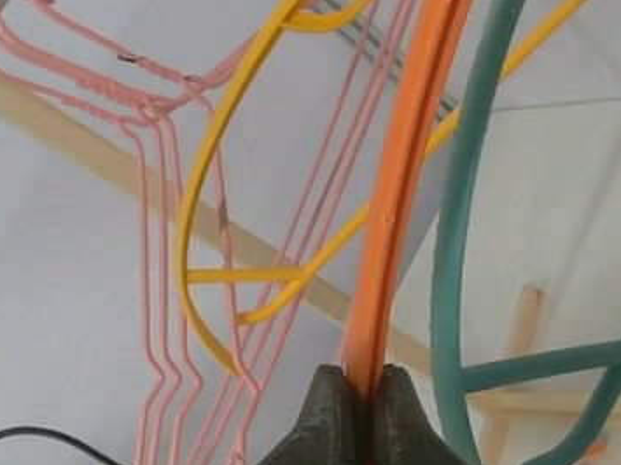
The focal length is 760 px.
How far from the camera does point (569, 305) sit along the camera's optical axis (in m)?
0.747

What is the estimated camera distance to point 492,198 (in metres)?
0.941

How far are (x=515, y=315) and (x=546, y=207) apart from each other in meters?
0.139

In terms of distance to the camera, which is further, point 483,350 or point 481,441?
point 483,350

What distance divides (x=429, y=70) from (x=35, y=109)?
1.458 ft

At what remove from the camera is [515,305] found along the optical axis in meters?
0.809

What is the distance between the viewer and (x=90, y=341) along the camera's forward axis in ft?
2.930

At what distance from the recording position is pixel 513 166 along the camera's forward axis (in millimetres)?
941

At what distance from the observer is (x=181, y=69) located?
36.32 inches

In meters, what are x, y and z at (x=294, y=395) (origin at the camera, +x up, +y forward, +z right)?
(-0.224, 1.022, -0.019)

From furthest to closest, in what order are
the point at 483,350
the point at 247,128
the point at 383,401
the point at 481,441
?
the point at 247,128, the point at 483,350, the point at 481,441, the point at 383,401

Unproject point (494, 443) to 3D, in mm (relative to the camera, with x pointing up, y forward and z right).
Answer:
(-206, 712, 180)

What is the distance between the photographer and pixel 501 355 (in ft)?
2.562

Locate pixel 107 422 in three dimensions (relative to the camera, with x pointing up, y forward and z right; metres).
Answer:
(-0.228, 0.908, -0.240)

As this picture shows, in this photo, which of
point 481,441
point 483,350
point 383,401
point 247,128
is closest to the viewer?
point 383,401

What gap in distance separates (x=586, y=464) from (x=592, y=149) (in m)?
0.375

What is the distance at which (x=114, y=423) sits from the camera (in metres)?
0.911

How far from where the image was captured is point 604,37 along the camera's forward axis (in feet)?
2.511

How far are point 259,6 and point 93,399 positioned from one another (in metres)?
0.517

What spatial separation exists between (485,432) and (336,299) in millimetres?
231

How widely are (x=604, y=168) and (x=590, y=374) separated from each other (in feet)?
0.844
